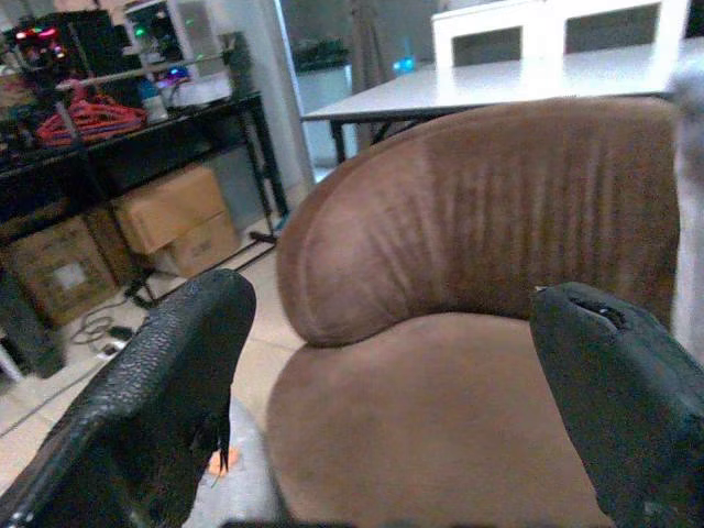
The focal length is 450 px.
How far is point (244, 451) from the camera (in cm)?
67.3
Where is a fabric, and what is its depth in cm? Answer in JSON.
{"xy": [480, 206], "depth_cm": 79.8}
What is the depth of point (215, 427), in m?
0.078
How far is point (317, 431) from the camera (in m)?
0.658
